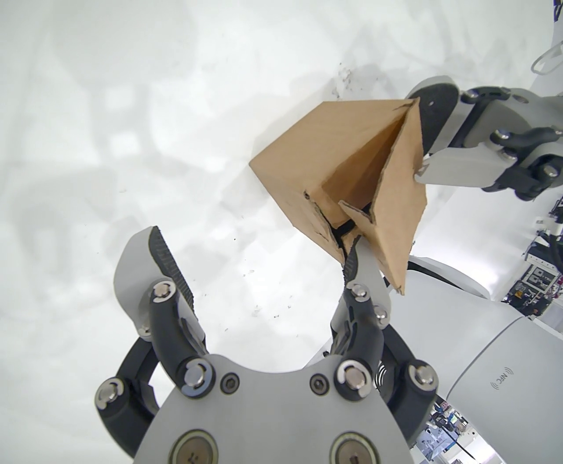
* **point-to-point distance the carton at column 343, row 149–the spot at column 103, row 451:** 46.2 cm
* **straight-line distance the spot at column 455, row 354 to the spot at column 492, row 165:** 38.1 cm
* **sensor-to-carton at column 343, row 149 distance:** 11.0 cm
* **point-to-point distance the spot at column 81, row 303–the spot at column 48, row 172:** 10.2 cm
